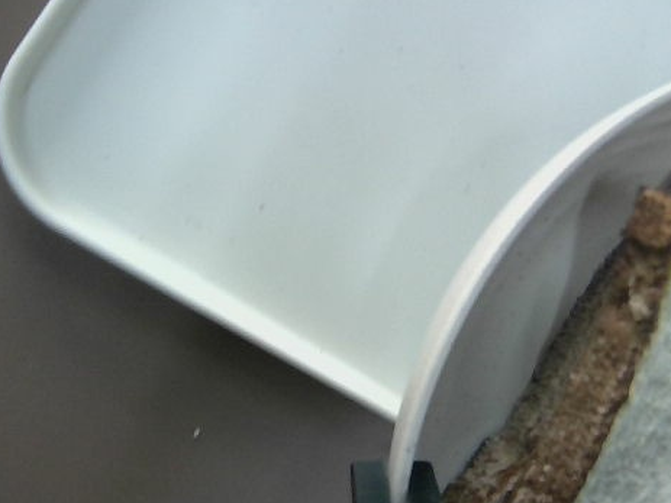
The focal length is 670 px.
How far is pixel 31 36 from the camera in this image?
0.189m

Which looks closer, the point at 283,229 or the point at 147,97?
the point at 147,97

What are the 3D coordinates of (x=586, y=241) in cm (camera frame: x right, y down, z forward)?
(6.4, -0.3, 17.3)

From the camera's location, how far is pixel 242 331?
0.227 metres

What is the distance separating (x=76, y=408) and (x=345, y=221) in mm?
111

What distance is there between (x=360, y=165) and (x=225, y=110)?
5.4 cm

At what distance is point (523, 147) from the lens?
0.283m

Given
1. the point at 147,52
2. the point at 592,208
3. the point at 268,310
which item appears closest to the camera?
the point at 592,208

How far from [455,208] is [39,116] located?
15.4 centimetres

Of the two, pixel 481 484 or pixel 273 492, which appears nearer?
pixel 481 484

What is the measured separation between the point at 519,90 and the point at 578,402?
155mm

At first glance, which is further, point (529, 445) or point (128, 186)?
point (128, 186)

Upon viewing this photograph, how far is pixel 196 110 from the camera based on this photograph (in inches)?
8.67

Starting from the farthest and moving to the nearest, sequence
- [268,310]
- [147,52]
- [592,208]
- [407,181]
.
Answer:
[407,181], [268,310], [147,52], [592,208]

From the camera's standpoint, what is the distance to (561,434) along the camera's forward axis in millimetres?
165

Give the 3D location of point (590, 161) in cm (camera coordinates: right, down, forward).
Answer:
(5.9, -2.1, 15.7)

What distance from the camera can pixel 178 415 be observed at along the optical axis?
22.7 cm

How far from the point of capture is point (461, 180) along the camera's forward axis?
27.0 centimetres

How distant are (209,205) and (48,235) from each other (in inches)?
1.98

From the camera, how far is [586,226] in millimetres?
170

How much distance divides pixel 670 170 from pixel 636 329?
4.2cm

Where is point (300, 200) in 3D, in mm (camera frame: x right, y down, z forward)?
(-12, -18, 239)

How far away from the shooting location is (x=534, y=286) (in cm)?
17.1
